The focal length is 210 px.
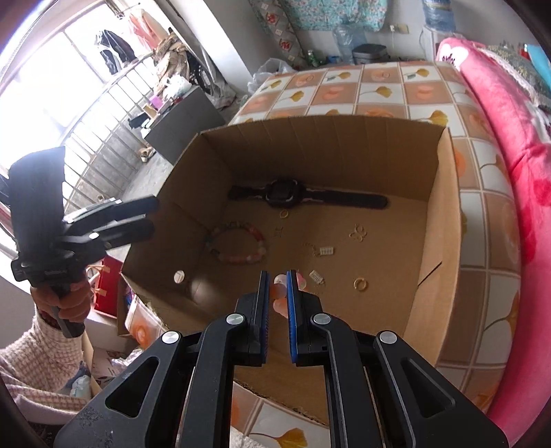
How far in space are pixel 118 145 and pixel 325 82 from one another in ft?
7.762

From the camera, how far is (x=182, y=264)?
28.0cm

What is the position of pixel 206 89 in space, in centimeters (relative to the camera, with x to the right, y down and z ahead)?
(-68.9, -125.9, 157.1)

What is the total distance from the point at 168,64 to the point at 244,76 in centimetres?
71.9

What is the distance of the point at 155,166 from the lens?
1.720 metres

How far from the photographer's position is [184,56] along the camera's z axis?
49.38 inches

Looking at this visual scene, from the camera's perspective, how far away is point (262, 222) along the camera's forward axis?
0.283 meters

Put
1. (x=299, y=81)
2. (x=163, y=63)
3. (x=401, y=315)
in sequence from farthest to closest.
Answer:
(x=163, y=63), (x=299, y=81), (x=401, y=315)

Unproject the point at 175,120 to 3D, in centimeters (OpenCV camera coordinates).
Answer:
(-74.4, -74.5, 121.7)

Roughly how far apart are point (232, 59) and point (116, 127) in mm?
1474

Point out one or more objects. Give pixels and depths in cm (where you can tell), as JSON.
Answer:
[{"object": "multicoloured bead bracelet", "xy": [237, 243]}, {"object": "small gold ring", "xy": [283, 214]}, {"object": "black wristwatch", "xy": [286, 194], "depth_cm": 27.2}, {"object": "open cardboard box", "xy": [444, 221], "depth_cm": 11.7}]

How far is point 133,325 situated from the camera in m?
0.296

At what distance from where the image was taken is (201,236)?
11.97 inches

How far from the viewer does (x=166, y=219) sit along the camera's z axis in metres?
0.249

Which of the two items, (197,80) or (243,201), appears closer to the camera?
(243,201)

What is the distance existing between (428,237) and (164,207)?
30.4 centimetres

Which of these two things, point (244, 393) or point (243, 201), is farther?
point (243, 201)

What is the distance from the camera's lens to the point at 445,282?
0.292 feet
